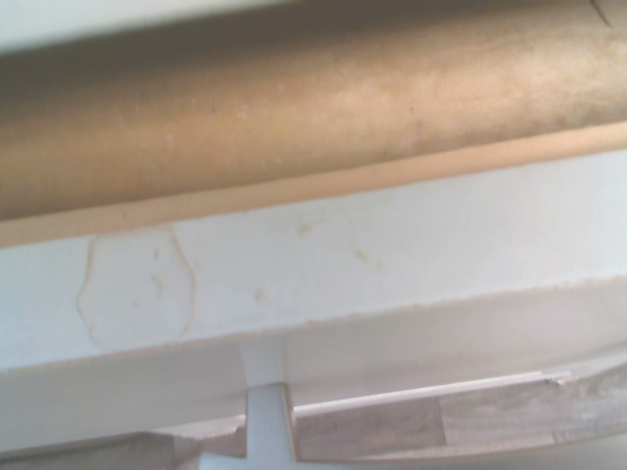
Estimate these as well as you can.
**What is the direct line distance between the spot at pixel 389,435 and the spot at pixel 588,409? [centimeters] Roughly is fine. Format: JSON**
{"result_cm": 28}

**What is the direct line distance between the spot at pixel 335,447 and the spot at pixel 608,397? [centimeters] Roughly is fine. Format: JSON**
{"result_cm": 40}

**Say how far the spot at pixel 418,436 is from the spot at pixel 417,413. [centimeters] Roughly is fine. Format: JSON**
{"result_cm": 3}

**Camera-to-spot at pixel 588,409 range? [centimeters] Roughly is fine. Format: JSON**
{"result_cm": 85}

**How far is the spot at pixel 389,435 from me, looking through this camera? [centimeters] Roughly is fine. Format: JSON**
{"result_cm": 86}

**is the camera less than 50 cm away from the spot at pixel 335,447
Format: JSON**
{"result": false}

